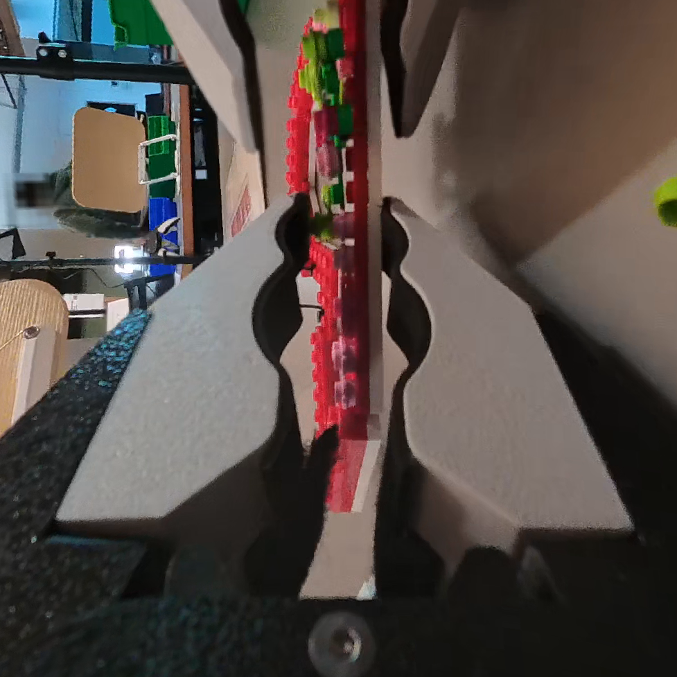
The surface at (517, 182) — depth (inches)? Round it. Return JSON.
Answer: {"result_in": 4}
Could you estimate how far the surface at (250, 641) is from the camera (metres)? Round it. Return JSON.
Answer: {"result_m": 0.05}
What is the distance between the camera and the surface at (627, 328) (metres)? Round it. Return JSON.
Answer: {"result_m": 0.09}
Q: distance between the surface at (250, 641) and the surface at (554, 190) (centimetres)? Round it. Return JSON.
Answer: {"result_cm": 9}
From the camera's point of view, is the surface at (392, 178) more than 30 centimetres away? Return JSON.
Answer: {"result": false}
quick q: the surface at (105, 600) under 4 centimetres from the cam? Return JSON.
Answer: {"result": false}
